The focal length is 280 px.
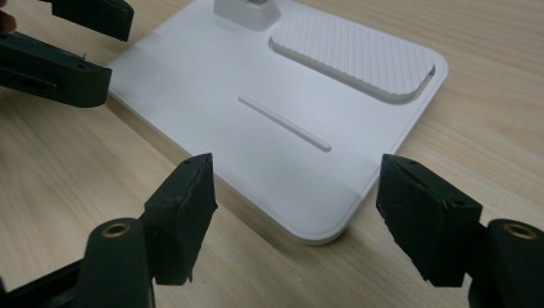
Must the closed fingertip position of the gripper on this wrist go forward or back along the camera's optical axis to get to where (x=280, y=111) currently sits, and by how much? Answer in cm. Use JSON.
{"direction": "forward", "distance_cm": 2.7}

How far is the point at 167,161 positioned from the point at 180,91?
4.0cm

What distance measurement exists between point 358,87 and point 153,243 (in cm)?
11.7

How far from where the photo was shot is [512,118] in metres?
0.141

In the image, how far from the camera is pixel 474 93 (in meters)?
0.152

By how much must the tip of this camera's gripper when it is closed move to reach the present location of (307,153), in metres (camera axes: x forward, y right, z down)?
(0.011, 0.007, -0.007)

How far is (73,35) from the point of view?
0.723 feet

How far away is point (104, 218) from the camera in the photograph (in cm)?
13.2

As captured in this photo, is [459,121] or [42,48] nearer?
[42,48]

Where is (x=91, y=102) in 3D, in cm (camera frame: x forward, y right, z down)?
(13.4, -8.7, -2.5)

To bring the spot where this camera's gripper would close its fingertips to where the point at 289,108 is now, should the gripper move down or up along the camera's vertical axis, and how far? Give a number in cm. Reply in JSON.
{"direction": "up", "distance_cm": 2.9}

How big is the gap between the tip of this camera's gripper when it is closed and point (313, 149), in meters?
0.017

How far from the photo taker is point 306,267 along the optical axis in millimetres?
113

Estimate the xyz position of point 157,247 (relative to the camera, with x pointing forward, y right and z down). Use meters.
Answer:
(0.067, -0.028, 0.022)

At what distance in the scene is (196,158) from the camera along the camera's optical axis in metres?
0.091

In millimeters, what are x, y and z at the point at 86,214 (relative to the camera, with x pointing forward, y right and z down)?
(134, -90, 30)

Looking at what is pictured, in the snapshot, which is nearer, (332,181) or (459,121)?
(332,181)

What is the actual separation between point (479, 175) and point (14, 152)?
246 millimetres

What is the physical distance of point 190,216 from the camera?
72 mm

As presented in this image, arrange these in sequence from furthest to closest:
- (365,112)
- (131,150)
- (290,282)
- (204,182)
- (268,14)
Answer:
(268,14) > (131,150) > (365,112) > (290,282) > (204,182)

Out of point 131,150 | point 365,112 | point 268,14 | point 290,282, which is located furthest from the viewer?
point 268,14

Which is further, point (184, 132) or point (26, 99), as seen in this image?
point (26, 99)

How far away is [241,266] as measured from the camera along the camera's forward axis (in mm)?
115

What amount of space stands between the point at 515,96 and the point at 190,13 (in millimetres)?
206

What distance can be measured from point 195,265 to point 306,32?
140 millimetres

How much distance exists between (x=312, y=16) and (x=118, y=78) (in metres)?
0.127

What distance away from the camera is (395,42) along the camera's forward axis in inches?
5.93
